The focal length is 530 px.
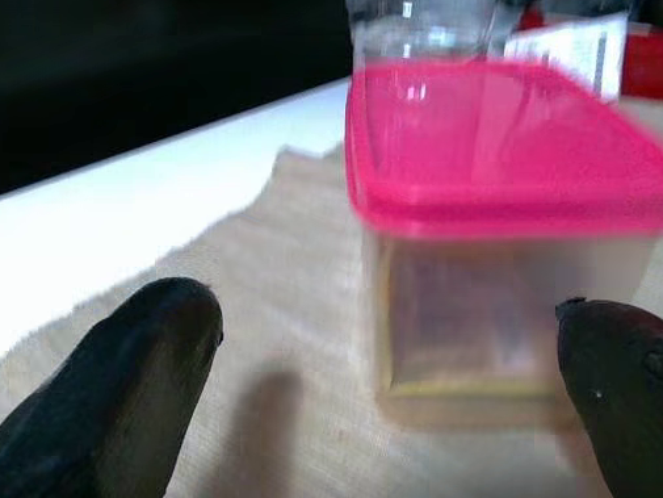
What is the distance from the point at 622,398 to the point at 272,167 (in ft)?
0.681

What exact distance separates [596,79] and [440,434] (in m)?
0.254

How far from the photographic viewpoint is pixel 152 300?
83 mm

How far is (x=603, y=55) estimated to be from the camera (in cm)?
29.6

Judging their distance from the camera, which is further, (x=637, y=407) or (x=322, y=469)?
(x=322, y=469)

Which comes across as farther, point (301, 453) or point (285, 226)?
point (285, 226)

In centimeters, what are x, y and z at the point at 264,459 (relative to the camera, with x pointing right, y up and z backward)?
(-1.5, -4.7, -11.7)

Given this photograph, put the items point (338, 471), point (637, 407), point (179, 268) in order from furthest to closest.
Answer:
point (179, 268)
point (338, 471)
point (637, 407)

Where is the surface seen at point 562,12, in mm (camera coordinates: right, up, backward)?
(162, 166, -369)

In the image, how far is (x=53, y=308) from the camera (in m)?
0.173

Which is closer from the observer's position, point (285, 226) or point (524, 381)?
point (524, 381)

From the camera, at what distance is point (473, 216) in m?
0.088

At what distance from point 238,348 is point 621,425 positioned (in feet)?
0.327

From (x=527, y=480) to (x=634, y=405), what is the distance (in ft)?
0.138

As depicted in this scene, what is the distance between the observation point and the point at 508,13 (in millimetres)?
380

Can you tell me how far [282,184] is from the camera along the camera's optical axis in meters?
0.241

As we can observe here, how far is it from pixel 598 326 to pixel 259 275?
0.116m

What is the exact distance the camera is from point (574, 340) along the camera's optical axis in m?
0.095

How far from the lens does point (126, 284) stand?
18.2 cm

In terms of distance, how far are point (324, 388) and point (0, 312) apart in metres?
0.115

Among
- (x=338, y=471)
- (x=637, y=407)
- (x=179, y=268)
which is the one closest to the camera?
(x=637, y=407)

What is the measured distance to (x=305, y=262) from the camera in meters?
0.184

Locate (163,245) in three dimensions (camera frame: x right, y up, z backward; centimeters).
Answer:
(-6.4, 0.1, -20.4)
